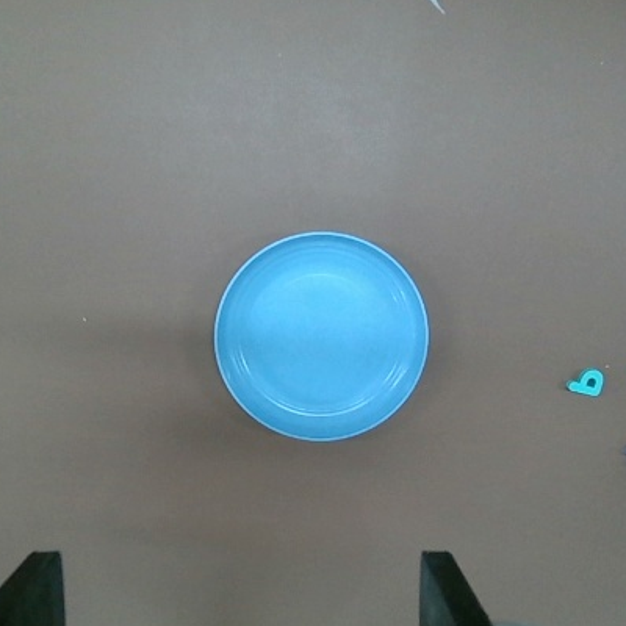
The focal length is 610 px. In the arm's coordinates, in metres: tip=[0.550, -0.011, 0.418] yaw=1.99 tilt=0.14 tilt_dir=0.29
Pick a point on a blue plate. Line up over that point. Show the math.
Blue plate: at (320, 327)
Going straight down, the gripper lands at: (278, 301)
Offset right in the image ≈ 0.038 m
Offset up in the image ≈ -0.026 m
Image right, in the arm's axes = (cos(yaw), sin(yaw)) = (cos(1.99), sin(1.99)) = (-0.407, 0.913)
Image up, in the arm's axes = (-sin(yaw), cos(yaw)) = (-0.913, -0.407)
Move = offset right × image right + offset up × image up = 0.038 × (-0.407, 0.913) + (-0.026) × (-0.913, -0.407) = (0.008, 0.045) m
Goal = tip + move = (0.550, -0.011) + (0.008, 0.045) = (0.558, 0.034) m
Distance to move = √(0.008² + 0.045²) = 0.046 m
Lined up before the move (within 0.02 m)? 0.046 ≥ 0.02, so no
